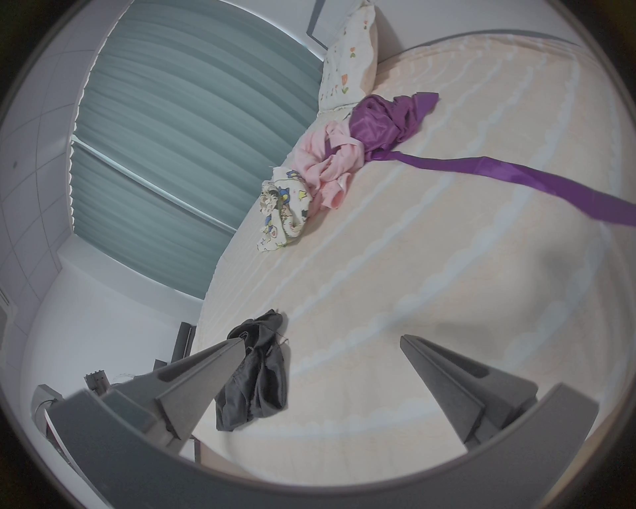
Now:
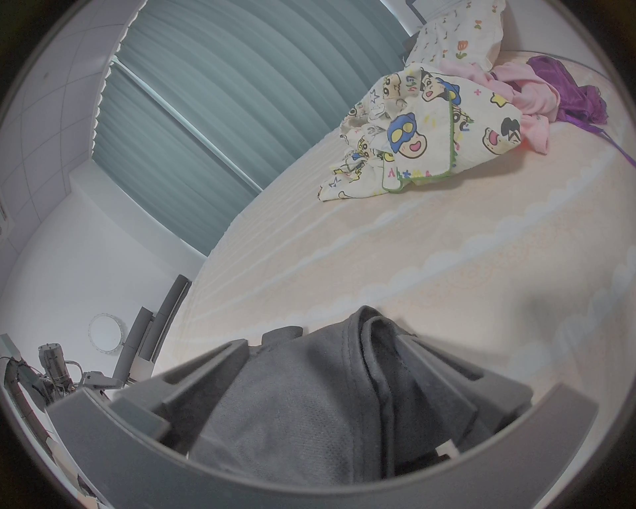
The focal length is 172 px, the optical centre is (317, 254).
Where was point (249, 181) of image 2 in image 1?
[223, 225]
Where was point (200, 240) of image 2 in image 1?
[193, 286]
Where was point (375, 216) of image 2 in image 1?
[275, 262]
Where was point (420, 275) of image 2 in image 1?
[279, 288]
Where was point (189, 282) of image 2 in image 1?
[192, 327]
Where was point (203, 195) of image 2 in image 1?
[186, 246]
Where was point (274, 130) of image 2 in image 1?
[231, 178]
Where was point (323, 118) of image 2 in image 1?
[267, 157]
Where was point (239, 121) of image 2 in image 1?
[200, 177]
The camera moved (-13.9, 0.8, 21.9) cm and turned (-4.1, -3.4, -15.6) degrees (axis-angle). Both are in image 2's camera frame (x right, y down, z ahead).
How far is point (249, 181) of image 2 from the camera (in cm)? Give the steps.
Same point in image 1: (223, 225)
Lens distortion: too large to triangulate
Depth by eye ≈ 151.0 cm
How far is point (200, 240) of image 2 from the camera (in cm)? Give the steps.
Same point in image 1: (193, 286)
Lens distortion: too large to triangulate
Depth by eye ≈ 210.1 cm
